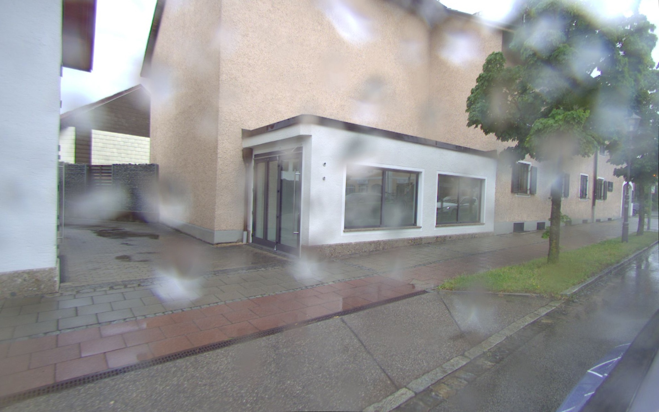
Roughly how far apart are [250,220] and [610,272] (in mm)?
8540

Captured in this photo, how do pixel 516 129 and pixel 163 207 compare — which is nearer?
pixel 516 129

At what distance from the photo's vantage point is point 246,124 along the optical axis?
392 inches

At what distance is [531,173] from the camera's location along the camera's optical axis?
570 inches

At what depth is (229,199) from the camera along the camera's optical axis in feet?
32.0

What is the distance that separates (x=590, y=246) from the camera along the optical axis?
393 inches

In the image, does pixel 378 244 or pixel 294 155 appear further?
pixel 378 244

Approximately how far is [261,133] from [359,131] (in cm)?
259

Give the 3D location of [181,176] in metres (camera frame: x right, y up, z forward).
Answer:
(-5.18, 0.87, 12.26)

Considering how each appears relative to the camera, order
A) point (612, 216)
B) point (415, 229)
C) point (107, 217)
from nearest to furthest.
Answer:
point (415, 229) < point (107, 217) < point (612, 216)

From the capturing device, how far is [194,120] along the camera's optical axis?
1114 centimetres

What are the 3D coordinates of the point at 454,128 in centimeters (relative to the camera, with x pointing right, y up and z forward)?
(533, 291, 1401)

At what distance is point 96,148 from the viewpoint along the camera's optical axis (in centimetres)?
3048

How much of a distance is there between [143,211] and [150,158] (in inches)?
115

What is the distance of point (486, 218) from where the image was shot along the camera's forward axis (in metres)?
12.2

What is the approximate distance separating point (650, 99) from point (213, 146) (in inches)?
633

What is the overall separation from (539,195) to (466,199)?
427 centimetres

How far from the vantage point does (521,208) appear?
13.9m

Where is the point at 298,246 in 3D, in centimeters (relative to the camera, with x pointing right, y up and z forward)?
(-62, -98, 787)

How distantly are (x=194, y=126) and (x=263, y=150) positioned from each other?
330 centimetres

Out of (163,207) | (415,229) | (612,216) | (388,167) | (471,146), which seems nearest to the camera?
(388,167)

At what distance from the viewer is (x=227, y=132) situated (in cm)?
964

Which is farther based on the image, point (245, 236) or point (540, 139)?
point (245, 236)
